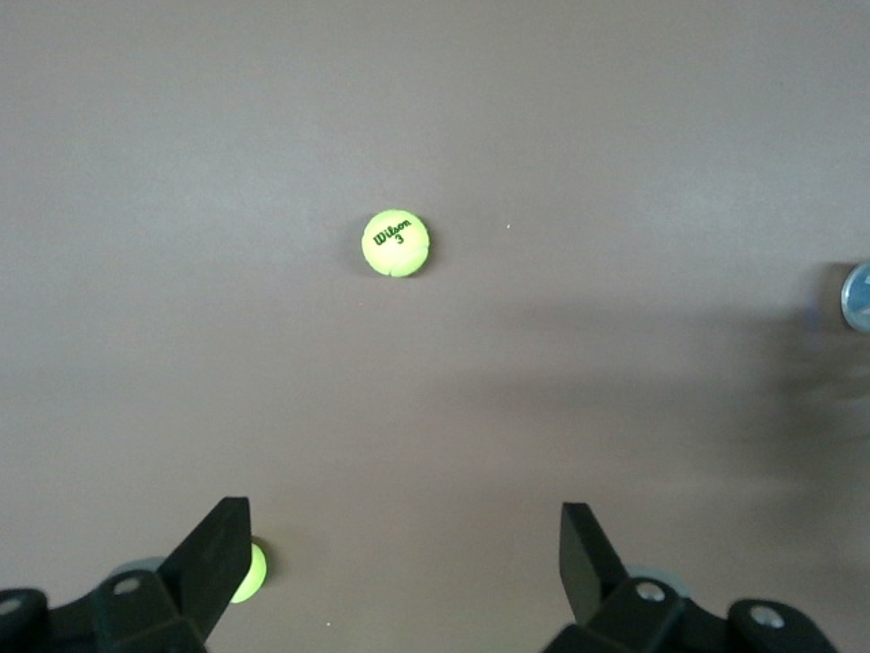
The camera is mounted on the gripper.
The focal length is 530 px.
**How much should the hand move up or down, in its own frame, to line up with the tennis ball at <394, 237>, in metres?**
Move 0.124 metres up.

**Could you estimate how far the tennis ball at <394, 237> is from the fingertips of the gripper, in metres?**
0.391 metres away.

